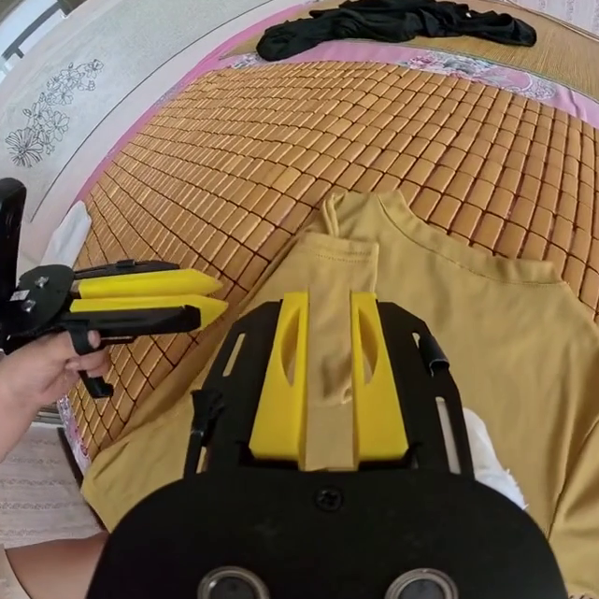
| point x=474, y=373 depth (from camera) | 174 millimeters |
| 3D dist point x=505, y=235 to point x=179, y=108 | 835 millimeters |
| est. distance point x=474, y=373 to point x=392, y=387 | 154 millimeters |
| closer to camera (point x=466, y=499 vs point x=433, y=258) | point x=466, y=499 |
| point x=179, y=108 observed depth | 601 millimeters |
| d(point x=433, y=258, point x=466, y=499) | 215 millimeters |
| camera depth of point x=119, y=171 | 594 millimeters |
